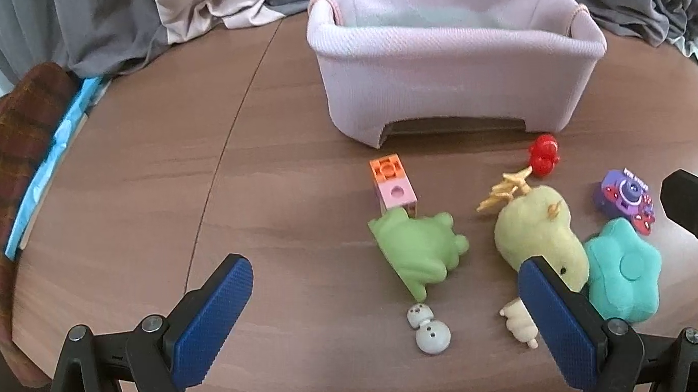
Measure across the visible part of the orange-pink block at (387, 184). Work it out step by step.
Real size ≈ 2.2 cm
Edge pixels: (375, 188), (408, 179)
Size in pixels = √((408 − 375)² + (188 − 179)²) = 34 px
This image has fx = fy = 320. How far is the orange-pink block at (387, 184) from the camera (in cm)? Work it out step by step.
Distance = focal length × real size / size in pixels = 320 × 2.2 / 34 = 20.7 cm
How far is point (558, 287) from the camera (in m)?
0.081
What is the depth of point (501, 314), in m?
0.171
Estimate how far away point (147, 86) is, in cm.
39.1
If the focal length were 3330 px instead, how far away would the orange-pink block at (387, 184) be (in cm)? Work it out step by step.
Distance = focal length × real size / size in pixels = 3330 × 2.2 / 34 = 215.5 cm
